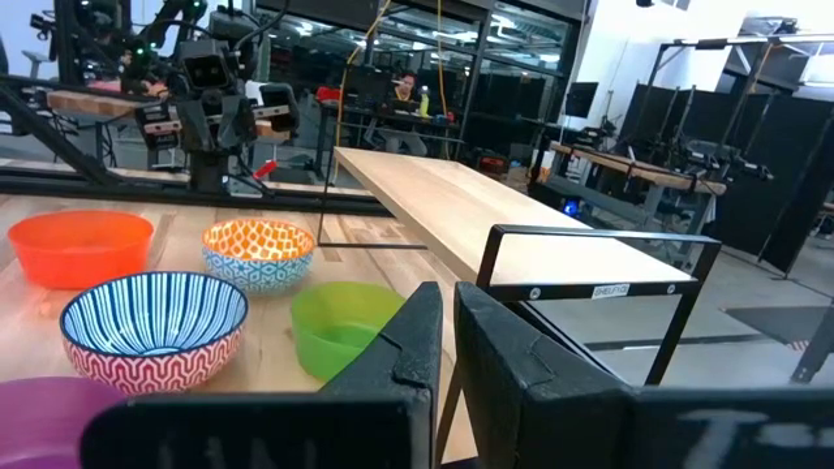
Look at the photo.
[request] Taking x to grow rightward, would the offset dx = x_centre - x_object for the blue-white bowl at <151, 325> be negative or positive?
[reply] positive
[request] Should a rope on the blue-white bowl at <151, 325> be pulled leftwards to centre it in the frame?
[reply] no
